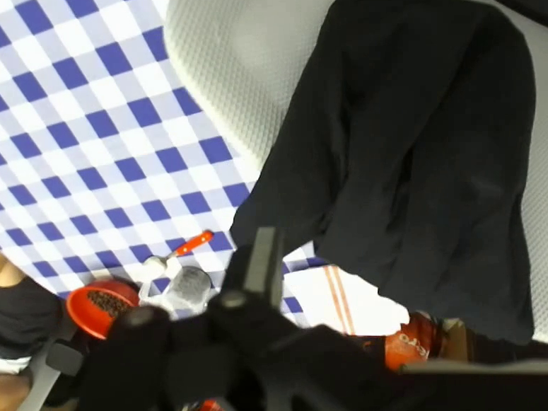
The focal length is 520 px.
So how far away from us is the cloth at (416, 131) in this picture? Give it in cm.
The range from the camera to the cloth at (416, 131) is 33.9 centimeters.
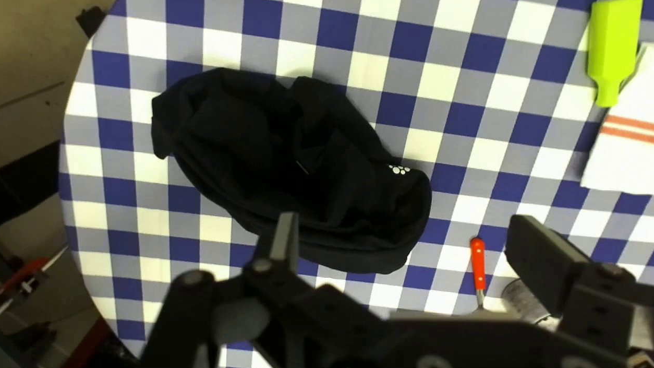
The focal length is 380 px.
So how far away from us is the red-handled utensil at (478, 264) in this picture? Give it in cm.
The range from the camera to the red-handled utensil at (478, 264) is 56.3 centimeters.
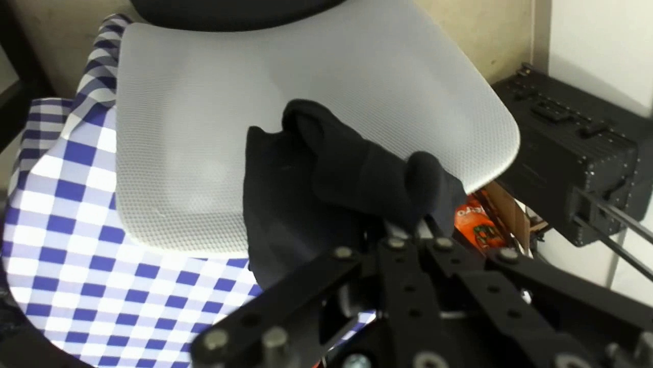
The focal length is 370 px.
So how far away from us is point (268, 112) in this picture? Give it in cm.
The range from the camera to point (268, 112) is 49.4 centimeters.
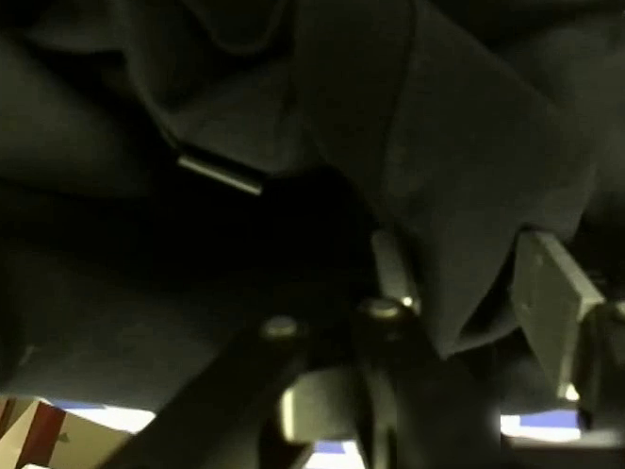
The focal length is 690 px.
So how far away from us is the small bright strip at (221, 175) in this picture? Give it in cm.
The range from the camera to the small bright strip at (221, 175) is 16.2 centimeters.
